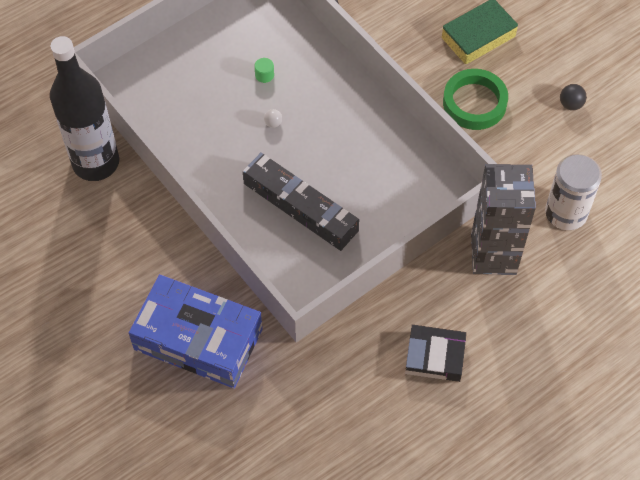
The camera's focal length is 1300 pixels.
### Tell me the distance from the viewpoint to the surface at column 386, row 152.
2.1 m, roughly.

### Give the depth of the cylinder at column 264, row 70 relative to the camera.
It's 2.1 m away.

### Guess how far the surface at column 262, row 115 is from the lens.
2.1 m.

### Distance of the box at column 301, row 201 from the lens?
2.0 m or so.

